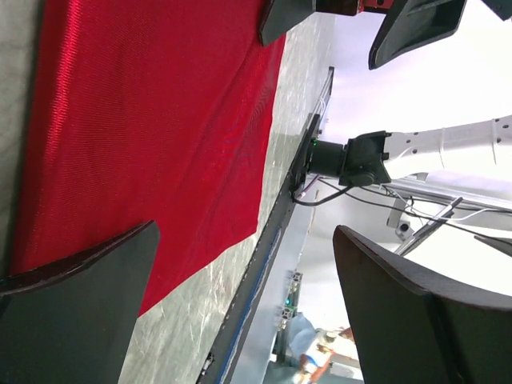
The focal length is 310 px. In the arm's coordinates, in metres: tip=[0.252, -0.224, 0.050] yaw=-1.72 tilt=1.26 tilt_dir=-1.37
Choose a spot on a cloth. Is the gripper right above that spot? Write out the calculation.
Cloth: at (155, 91)
Going straight down, the gripper lands at: (164, 213)
Offset right in the image ≈ 0.005 m, ignoring height (the point only appears left of the landing spot because of the viewpoint)
Offset up in the image ≈ 0.060 m
Image right, in the arm's axes = (cos(yaw), sin(yaw)) = (cos(-1.72), sin(-1.72)) = (-0.149, -0.989)
Image up, in the arm's axes = (-sin(yaw), cos(yaw)) = (0.989, -0.149)
Move = offset right * image right + offset up * image up = 0.005 * (-0.149, -0.989) + 0.060 * (0.989, -0.149) = (0.059, -0.014) m
New position = tip + move = (0.252, -0.224) + (0.059, -0.014) = (0.311, -0.238) m
Distance to move = sqrt(0.059^2 + (-0.014)^2) = 0.061 m
Lined up (within 0.02 m)? 0.061 >= 0.02, so no
